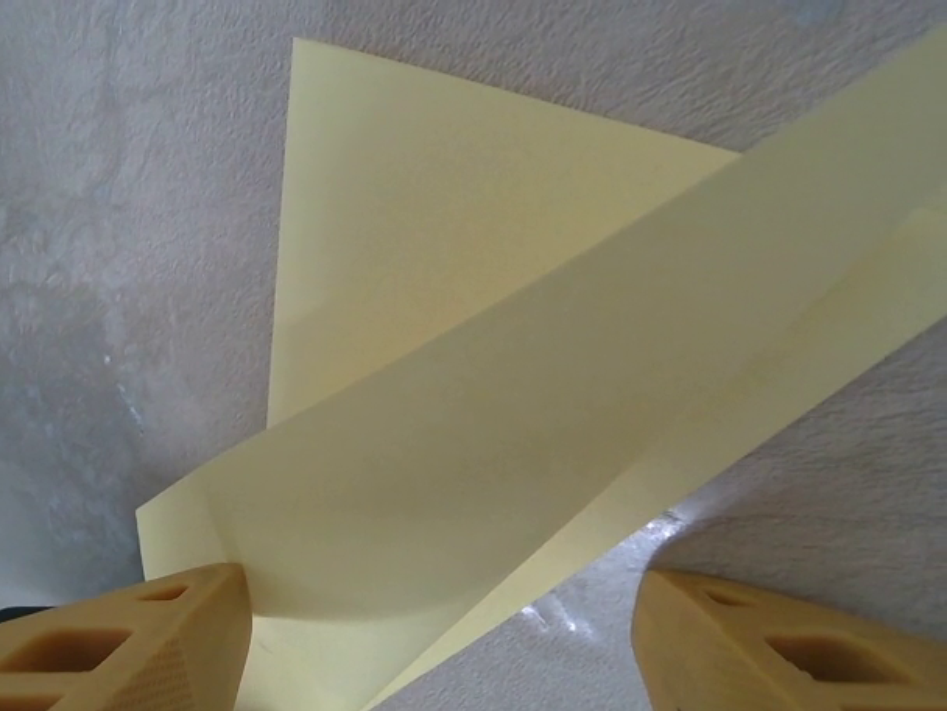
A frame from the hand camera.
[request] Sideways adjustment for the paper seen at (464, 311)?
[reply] 0.2 cm to the right
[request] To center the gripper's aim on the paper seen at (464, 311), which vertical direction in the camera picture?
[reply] Up
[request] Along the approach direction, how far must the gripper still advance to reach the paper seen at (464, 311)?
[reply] 1.2 cm
